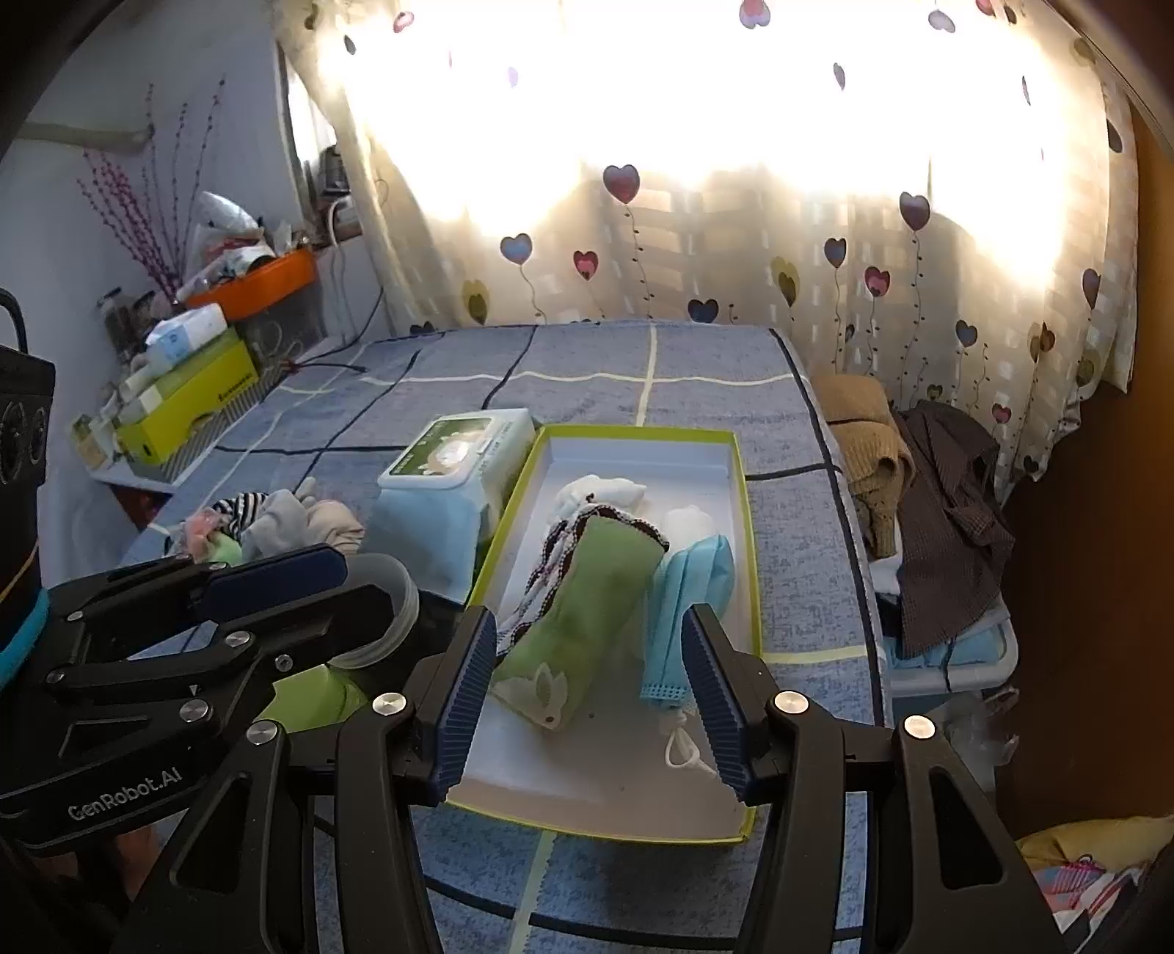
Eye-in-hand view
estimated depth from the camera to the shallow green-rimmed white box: 189 mm
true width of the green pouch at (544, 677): 36 mm
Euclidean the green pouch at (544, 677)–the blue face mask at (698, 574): 87 mm
